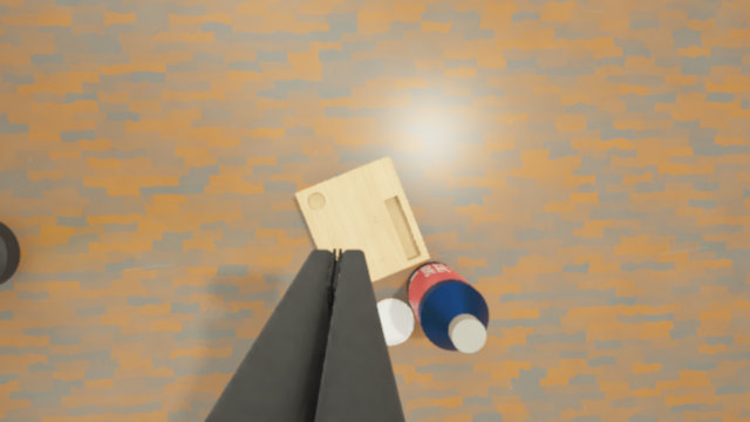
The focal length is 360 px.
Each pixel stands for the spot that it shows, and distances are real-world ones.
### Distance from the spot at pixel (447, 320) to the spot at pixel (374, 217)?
around 6.0 inches

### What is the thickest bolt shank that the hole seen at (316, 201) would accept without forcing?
around 0.8 inches

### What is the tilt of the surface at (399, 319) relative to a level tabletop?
around 0 deg

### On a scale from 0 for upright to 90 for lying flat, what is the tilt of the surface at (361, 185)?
around 90 deg

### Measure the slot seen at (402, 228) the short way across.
around 0.7 inches

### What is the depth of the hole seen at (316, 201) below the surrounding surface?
around 0.3 inches

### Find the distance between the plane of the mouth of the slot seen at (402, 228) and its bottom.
around 0.6 inches

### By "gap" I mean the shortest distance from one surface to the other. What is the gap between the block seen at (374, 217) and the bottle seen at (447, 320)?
around 0.4 inches

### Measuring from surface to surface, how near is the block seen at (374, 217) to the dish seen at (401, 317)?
around 1.3 inches

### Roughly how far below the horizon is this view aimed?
around 86 deg

